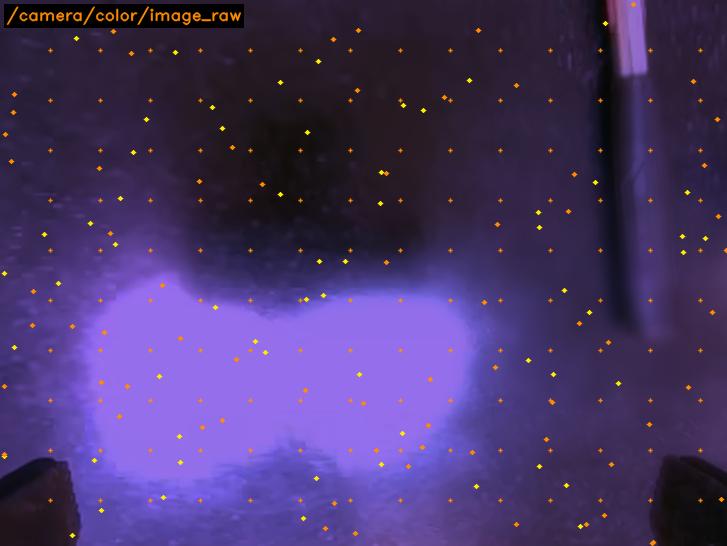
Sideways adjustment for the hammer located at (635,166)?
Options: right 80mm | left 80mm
right 80mm
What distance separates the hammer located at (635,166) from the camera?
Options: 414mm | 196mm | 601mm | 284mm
196mm
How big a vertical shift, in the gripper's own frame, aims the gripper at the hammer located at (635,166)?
Up 9mm
